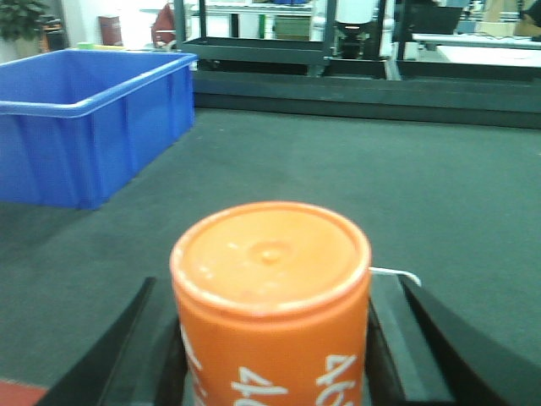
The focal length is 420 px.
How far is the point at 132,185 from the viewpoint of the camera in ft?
2.449

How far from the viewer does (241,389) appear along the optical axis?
8.3 cm

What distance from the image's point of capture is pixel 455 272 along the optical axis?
528 millimetres

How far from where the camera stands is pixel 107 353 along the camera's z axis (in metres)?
0.083

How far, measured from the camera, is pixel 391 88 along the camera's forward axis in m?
1.075

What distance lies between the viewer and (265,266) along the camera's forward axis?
0.290 ft

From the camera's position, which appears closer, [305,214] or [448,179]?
[305,214]

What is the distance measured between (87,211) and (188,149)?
29.2 centimetres

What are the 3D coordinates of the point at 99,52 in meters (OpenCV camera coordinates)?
(-0.363, -0.290, 0.901)

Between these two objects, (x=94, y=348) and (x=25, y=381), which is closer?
(x=94, y=348)

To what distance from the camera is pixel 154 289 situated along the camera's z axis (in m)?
0.106

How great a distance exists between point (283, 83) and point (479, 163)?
530mm

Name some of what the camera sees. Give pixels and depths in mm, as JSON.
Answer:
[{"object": "conveyor belt", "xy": [338, 194], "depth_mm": 719}, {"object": "orange capacitor", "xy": [270, 305], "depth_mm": 77}]

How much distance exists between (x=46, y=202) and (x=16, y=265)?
158 millimetres

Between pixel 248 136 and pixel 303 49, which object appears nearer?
pixel 248 136

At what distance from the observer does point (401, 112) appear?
3.493 ft

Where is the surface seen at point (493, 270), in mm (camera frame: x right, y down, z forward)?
(280, 103, 532)

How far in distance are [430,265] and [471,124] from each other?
623mm
